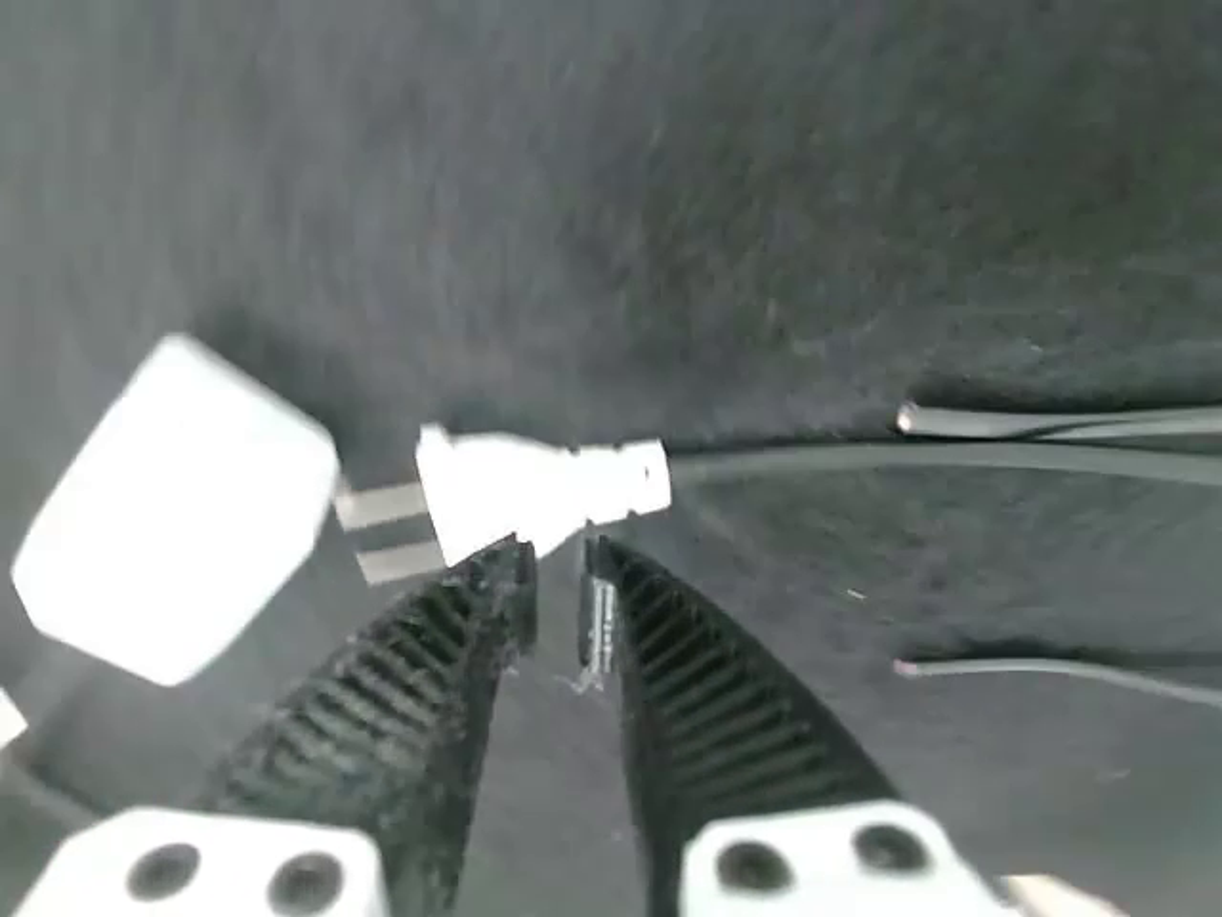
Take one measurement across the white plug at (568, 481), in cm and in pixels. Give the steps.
Physical span ≈ 4.2 cm
Opposite edges: (426, 496), (667, 472)
Apparent span = √((667 - 426)² + (496 - 472)²) = 242 px
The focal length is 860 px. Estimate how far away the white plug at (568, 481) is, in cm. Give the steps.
Distance from the camera = focal length · physical span / apparent span = 860 · 4.2 / 242 = 14.9 cm
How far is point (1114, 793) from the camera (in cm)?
21.1
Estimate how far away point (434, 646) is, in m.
0.106
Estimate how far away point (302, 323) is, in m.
0.132
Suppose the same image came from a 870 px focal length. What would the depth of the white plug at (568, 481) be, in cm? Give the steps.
Distance from the camera = focal length · physical span / apparent span = 870 · 4.2 / 242 = 15.1 cm
